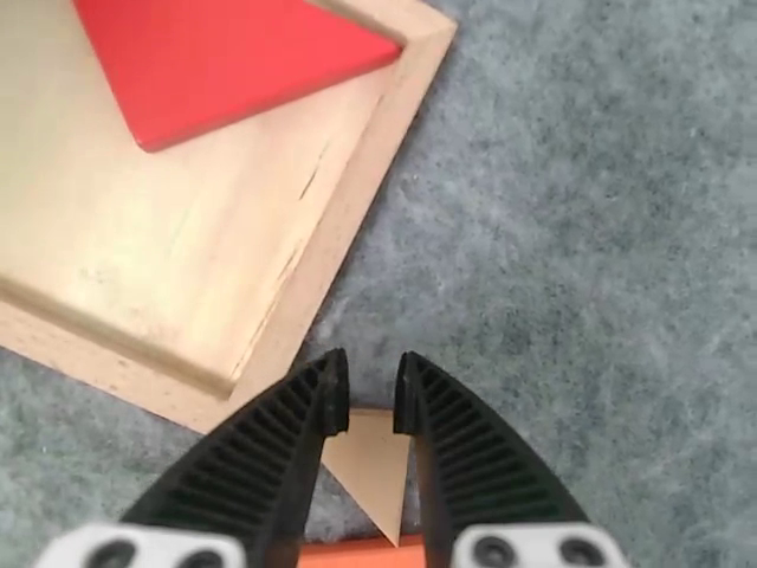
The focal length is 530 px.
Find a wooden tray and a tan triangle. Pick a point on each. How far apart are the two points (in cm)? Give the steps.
Wooden tray: at (179, 262), depth ≈ 13.9 cm
Tan triangle: at (370, 454), depth ≈ 14.1 cm
Difference across the image ≈ 7.1 cm
Depth difference = 14.1 − 13.9 = 0.2 cm
Straight-line distance = √(difference across the image² + depth difference²) = √(7.1² + 0.2²) = 7.1 cm
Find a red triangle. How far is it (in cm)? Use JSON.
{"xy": [214, 60], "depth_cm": 13.1}
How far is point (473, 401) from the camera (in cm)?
11.0
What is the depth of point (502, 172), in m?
0.150
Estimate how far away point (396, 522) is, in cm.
14.3
